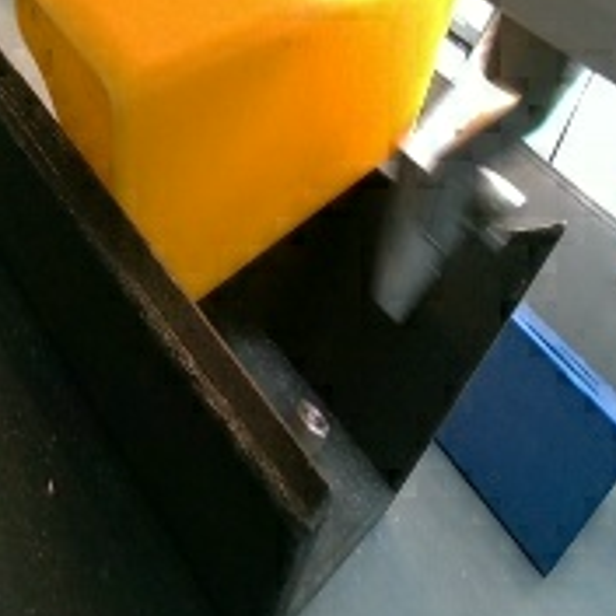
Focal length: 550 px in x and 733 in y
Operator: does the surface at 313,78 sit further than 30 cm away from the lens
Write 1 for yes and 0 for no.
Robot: 0
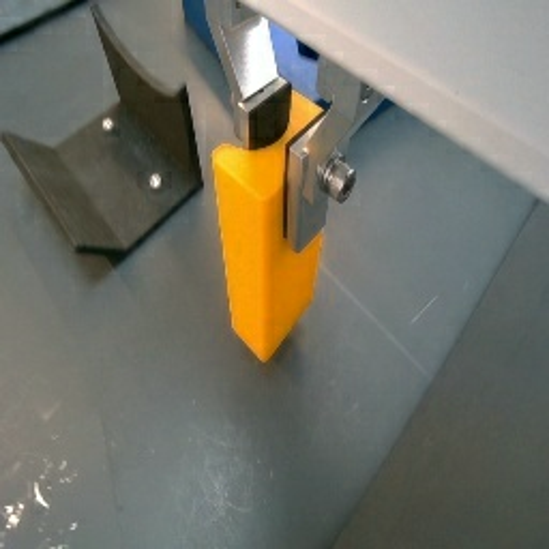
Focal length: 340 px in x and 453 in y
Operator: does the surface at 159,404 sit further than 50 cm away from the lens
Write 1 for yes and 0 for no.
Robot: 0
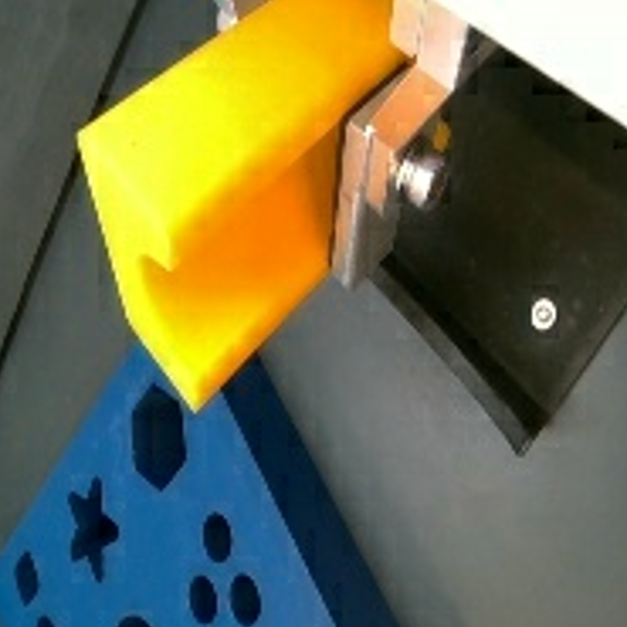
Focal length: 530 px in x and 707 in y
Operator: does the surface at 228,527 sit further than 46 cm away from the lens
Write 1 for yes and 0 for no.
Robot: 0
